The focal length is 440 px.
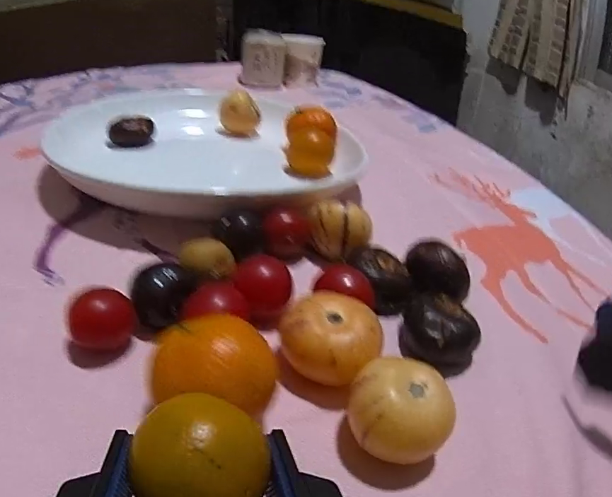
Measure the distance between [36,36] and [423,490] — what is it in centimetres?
151.1

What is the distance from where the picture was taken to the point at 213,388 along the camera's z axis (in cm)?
12.8

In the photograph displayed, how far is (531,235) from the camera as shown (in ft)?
1.23

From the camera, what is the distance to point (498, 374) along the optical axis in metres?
0.21

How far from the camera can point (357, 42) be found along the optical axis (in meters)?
1.48

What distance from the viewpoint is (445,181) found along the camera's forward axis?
43.3cm

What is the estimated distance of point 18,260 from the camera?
21.3cm

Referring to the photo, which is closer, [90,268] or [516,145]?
[90,268]

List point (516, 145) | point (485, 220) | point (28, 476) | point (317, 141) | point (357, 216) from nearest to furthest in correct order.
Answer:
point (28, 476) → point (357, 216) → point (317, 141) → point (485, 220) → point (516, 145)

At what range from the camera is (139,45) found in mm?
1266

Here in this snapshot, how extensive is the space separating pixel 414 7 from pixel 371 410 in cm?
179.1

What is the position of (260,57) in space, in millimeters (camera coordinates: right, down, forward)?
(-53, -294, 621)

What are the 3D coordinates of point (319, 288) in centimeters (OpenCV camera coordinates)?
(0.6, 1.9, 20.9)

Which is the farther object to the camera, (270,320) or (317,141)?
(317,141)

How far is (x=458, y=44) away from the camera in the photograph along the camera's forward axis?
5.361 ft

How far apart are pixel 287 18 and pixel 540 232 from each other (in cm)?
124.1

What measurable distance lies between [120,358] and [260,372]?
0.07 m

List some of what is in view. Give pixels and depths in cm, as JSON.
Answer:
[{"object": "yellow-orange fruit", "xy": [199, 463], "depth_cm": 8.5}]
